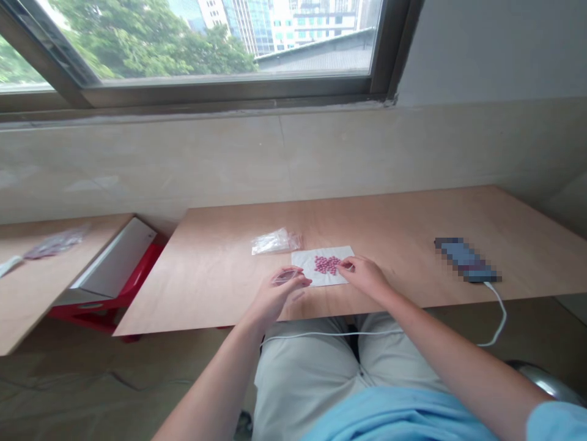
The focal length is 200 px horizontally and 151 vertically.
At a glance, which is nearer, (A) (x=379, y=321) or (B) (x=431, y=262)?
(A) (x=379, y=321)

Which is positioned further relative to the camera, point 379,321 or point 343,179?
point 343,179

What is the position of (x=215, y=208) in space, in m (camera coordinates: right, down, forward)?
(-0.287, -0.057, 0.776)

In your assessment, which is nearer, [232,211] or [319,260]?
[319,260]

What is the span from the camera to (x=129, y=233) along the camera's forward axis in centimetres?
73.6

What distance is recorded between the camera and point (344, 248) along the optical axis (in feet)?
1.82

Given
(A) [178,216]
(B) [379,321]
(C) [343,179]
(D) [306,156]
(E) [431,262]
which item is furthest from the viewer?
(A) [178,216]

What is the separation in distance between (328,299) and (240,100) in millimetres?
663

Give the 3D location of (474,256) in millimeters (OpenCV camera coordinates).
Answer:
(457, 121, 460)

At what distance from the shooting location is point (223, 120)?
21.37 inches

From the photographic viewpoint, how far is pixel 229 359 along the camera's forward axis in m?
0.30

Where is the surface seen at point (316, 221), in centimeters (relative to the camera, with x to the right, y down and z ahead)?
(8.0, 0.5, 66.7)

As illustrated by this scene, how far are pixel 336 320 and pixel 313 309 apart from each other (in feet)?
0.44

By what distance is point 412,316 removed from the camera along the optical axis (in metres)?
0.32

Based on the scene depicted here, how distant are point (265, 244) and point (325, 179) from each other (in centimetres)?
36.2

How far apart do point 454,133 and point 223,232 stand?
82.2cm

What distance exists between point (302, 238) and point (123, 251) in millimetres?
580

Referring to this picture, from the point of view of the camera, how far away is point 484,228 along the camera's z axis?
1.809 ft

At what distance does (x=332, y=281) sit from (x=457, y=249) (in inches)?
13.59

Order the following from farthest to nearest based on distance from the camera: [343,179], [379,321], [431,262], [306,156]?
[343,179], [306,156], [431,262], [379,321]

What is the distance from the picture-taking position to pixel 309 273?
1.653 ft

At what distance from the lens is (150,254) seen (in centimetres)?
82.4

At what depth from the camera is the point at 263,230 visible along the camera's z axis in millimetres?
661
